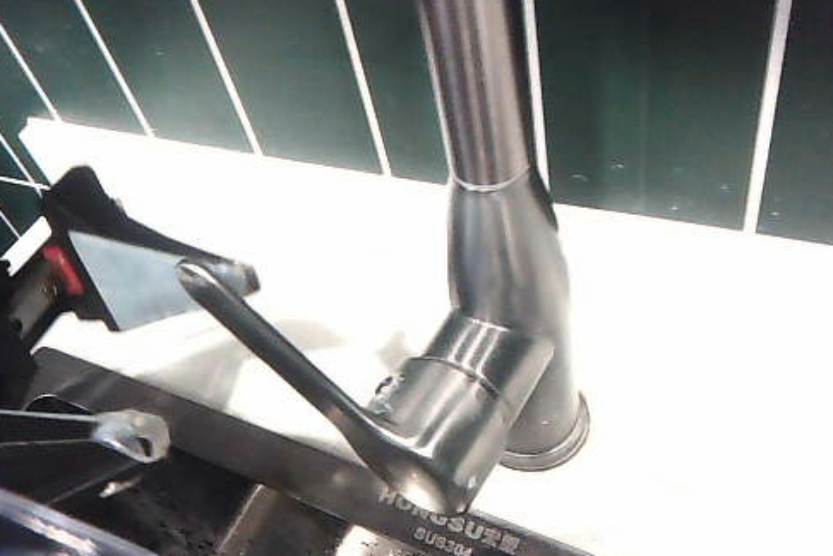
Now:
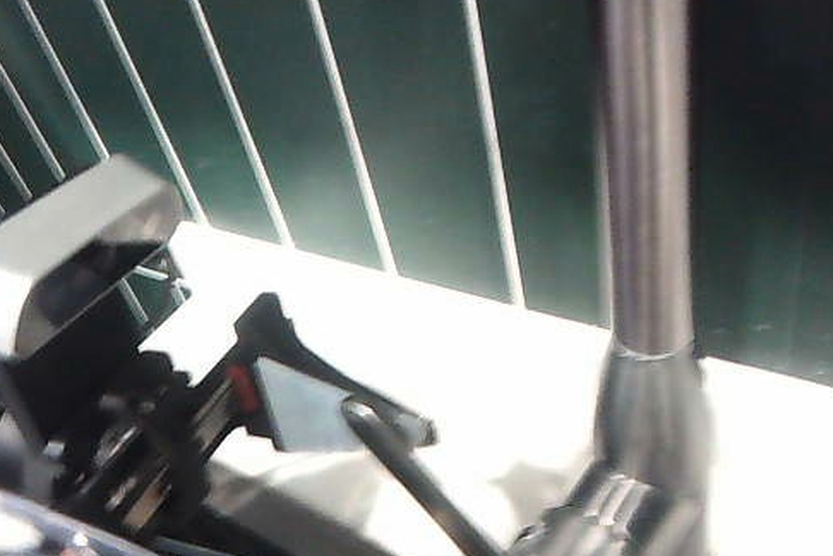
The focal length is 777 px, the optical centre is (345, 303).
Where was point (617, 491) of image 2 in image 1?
[472, 336]
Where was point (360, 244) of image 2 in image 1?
[222, 127]
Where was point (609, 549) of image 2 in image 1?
[464, 392]
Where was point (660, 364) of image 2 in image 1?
[502, 195]
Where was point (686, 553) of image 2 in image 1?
[548, 394]
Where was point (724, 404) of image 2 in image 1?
[585, 249]
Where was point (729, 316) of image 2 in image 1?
[585, 162]
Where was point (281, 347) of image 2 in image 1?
[115, 219]
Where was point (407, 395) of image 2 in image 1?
[285, 282]
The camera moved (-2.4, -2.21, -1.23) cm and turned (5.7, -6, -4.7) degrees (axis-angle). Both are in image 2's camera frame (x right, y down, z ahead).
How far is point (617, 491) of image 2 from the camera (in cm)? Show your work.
Match in image 1: (472, 336)
Lens distortion: small
Without the rotation = (472, 336) rotated by (-5.7, 6, 4.7) degrees = (553, 430)
Disparity in x = 553 − 617 = -64 px
Pixels from centre = 553 − 345 = 208 px
Depth = (focal length × move right − pixels from centre × move ahead) / disparity = (777 × (-2.4) − 208 × (-1.23)) / (-64) = (-1864.8 − (-255.84)) / (-64) = -1608.96 / (-64) = 25.1 cm
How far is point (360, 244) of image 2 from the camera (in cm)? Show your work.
Match in image 1: (222, 127)
Lens distortion: small
Without the rotation = (222, 127) rotated by (-5.7, 6, 4.7) degrees = (317, 202)
Disparity in x = 317 − 360 = -43 px
Pixels from centre = 317 − 345 = -28 px
Depth = (focal length × move right − pixels from centre × move ahead) / disparity = (777 × (-2.4) − (-28) × (-1.23)) / (-43) = (-1864.8 − 34.44) / (-43) = -1899.24 / (-43) = 44.2 cm
